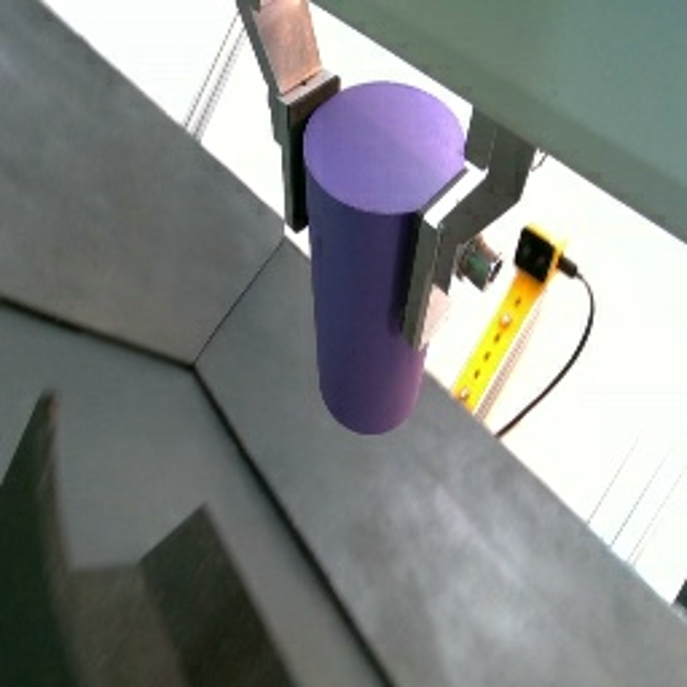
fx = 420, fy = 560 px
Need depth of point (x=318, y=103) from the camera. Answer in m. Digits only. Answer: 0.133
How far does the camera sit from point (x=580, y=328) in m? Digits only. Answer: 0.487
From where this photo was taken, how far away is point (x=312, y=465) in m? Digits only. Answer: 0.384
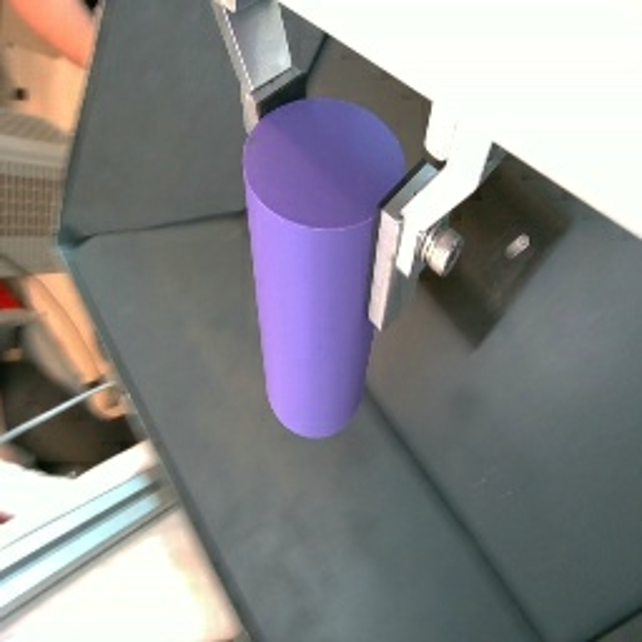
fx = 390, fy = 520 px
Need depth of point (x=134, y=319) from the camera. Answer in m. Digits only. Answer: 0.474
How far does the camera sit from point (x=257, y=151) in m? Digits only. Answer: 0.120
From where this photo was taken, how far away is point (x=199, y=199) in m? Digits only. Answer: 0.505
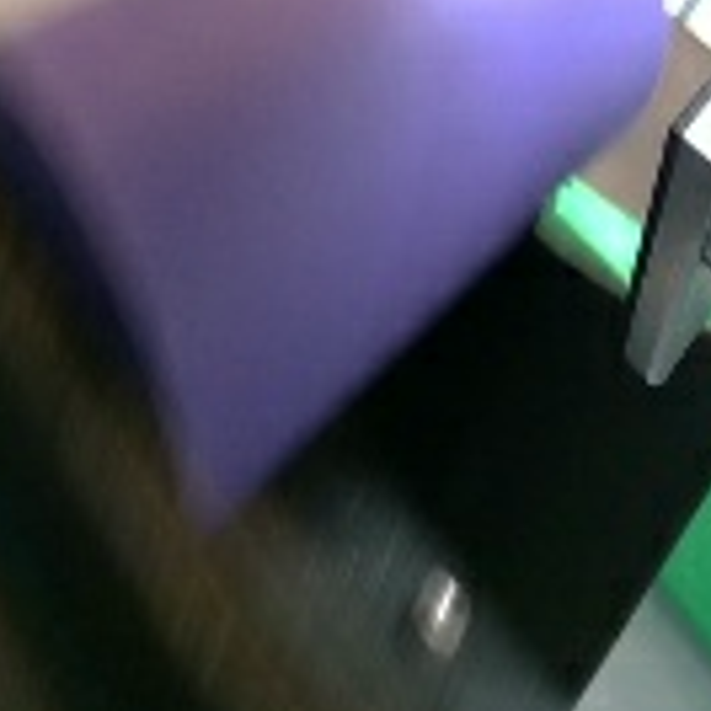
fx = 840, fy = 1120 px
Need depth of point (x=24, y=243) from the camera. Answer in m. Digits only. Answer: 0.089
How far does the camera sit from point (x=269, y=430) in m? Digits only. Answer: 0.092
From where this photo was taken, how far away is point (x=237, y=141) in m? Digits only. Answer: 0.085
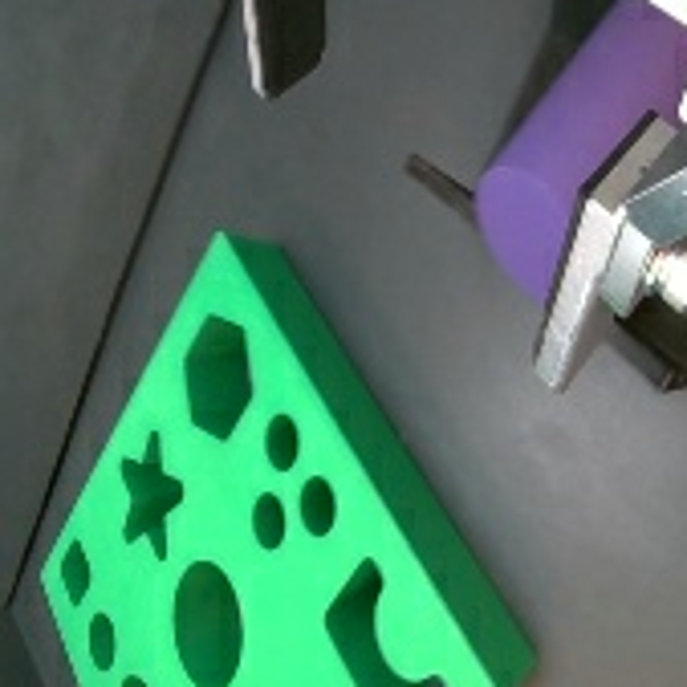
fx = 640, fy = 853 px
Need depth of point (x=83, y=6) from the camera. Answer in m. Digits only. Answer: 0.404
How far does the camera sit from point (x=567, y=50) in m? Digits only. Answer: 0.294
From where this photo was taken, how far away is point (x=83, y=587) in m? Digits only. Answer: 0.430
